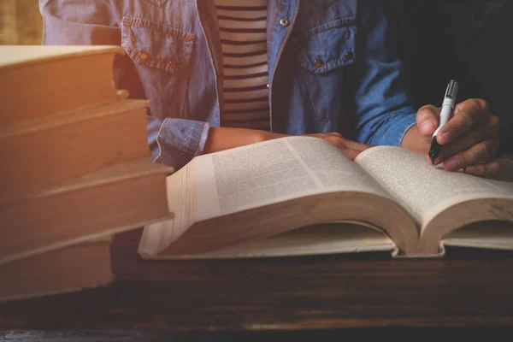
Measure the width of the pen near [444, 117] from the image. (Unit: millimeters)
Answer:
11
Would you mind estimating how wide the shirt cuff near [180, 141] is? (Unit: millimeters)
Answer:
67
